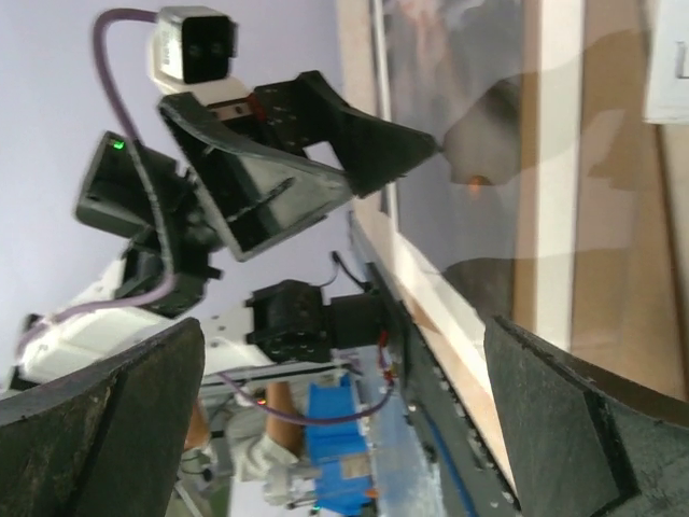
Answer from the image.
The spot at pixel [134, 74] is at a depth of 27.3 inches.
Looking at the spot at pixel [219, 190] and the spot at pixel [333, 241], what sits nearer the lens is the spot at pixel [219, 190].
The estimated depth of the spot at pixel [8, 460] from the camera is 2.5 inches.
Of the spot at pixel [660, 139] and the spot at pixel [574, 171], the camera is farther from the spot at pixel [574, 171].
